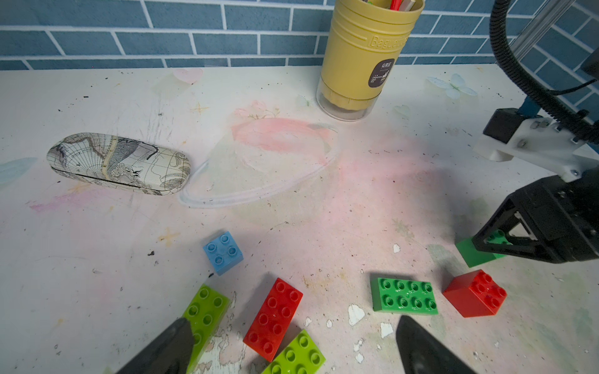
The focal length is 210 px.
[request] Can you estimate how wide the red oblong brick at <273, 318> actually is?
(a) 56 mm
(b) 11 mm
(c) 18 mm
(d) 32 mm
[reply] d
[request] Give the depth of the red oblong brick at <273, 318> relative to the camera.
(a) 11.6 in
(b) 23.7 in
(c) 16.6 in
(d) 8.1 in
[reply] d
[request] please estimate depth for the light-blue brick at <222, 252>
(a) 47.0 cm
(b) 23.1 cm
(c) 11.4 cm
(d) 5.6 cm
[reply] b
